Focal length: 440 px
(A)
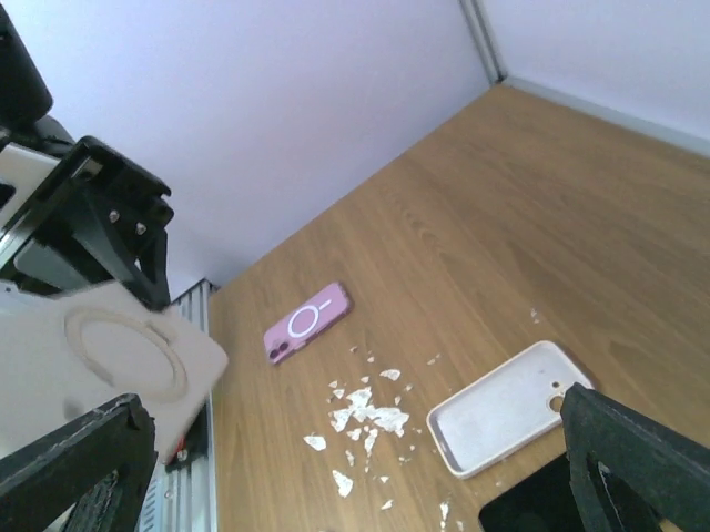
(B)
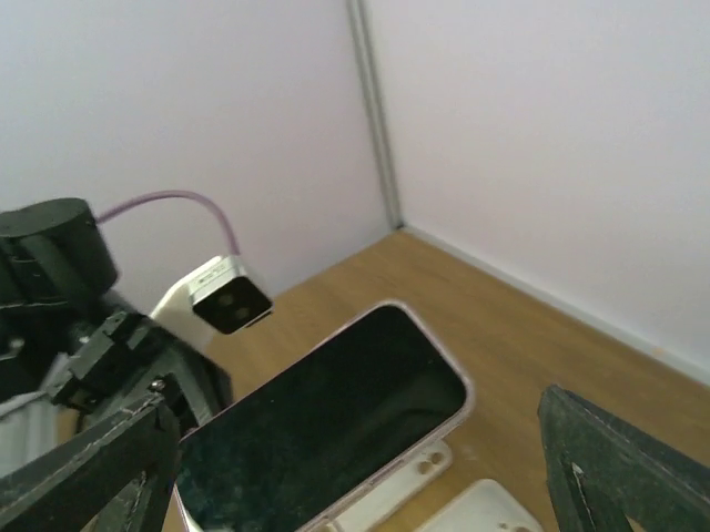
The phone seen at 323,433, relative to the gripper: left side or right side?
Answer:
Easy: left.
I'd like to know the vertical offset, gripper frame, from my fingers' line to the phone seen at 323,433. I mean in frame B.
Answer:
Jog 3.4 inches down.
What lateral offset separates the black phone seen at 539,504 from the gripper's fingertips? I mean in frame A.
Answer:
About 5.8 inches right, I think.
